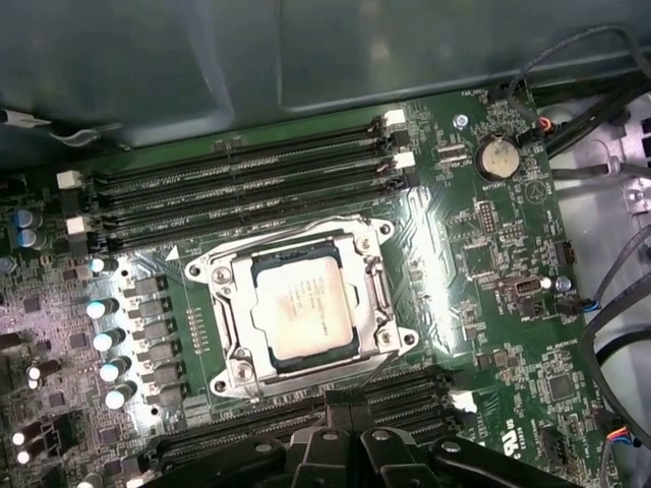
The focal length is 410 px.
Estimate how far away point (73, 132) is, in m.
0.17
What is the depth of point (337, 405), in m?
0.14
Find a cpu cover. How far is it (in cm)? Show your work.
Pixel: (368, 295)
Opposite edges: (218, 326), (387, 288)
Apparent span = √((387 - 218)² + (326 - 288)²) = 173 px
Actual span ≈ 8.2 cm
Distance from the camera = focal length · actual span / apparent span = 410 · 8.2 / 173 = 19.4 cm
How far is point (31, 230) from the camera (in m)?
0.18
